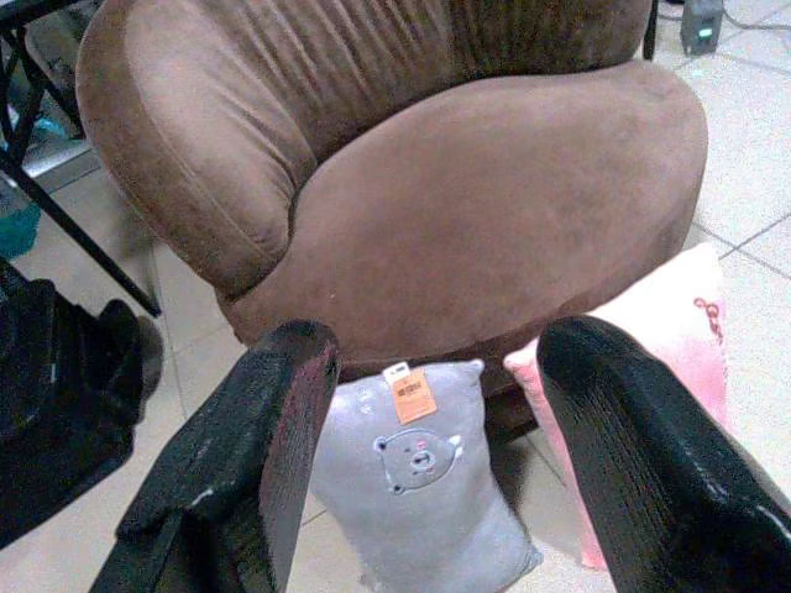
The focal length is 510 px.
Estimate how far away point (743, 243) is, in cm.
101.8
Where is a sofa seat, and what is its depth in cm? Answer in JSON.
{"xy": [494, 222], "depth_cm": 63.8}
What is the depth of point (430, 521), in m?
0.603
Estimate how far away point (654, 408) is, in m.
0.068
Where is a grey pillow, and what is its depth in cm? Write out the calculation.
Location: (420, 496)
Opposite edges: (330, 513), (491, 465)
Size in the image = √((491 - 330)² + (513 - 465)²) = 168 px
True size ≈ 20.6 cm
Distance from the camera = focal length × true size / size in the image = 510 × 20.6 / 168 = 62.5 cm
